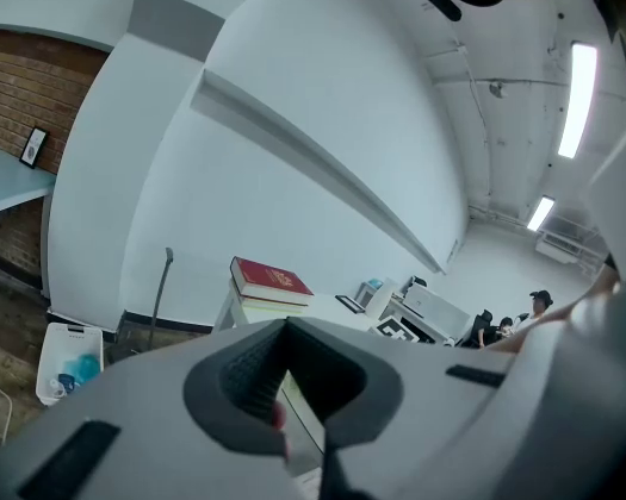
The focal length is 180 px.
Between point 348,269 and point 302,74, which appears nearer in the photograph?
point 302,74

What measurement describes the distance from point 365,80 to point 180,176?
130.1cm

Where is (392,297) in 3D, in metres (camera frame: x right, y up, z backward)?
(0.891, -0.529, -1.963)

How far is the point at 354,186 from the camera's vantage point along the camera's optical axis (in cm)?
136.6

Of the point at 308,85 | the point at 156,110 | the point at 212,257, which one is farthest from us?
the point at 212,257

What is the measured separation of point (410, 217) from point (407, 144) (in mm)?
759

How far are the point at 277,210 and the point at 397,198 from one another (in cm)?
112.7

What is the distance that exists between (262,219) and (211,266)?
426 millimetres

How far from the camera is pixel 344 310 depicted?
2.960 feet

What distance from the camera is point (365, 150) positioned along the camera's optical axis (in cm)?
112.1

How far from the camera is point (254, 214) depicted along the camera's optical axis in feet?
3.299

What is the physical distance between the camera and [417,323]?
1.552 meters

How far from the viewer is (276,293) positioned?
55.3cm

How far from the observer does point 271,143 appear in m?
0.882

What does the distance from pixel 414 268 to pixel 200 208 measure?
3.063 m

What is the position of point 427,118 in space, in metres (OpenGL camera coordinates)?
(1.243, 1.308, -1.460)

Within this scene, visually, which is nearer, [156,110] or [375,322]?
[156,110]

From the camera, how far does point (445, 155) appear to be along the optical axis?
1952mm

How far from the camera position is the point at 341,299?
3.302 feet

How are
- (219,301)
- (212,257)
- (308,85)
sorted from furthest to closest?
(219,301)
(212,257)
(308,85)

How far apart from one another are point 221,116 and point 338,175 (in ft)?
2.809

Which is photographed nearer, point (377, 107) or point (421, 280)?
point (377, 107)

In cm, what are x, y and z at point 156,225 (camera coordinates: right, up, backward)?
(-79.6, 10.9, -71.2)
